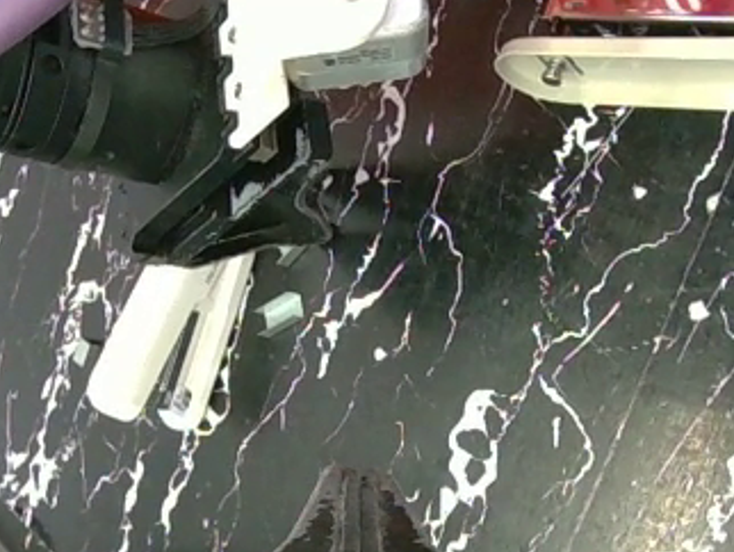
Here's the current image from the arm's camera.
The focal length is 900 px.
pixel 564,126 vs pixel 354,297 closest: pixel 564,126
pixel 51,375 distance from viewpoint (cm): 55.3
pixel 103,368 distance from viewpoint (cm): 41.9
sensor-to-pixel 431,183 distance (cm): 38.1
